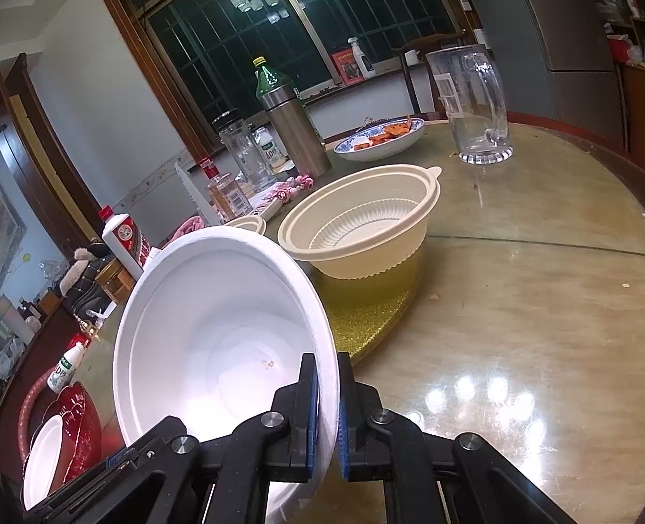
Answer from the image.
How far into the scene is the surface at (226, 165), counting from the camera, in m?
1.606 m.
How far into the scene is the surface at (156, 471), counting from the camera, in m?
0.051 m.
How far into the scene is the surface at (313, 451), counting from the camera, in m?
0.068 m.
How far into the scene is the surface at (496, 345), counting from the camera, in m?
0.166 m.
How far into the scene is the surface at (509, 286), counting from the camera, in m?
0.196 m.
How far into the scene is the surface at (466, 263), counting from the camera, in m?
0.237 m.
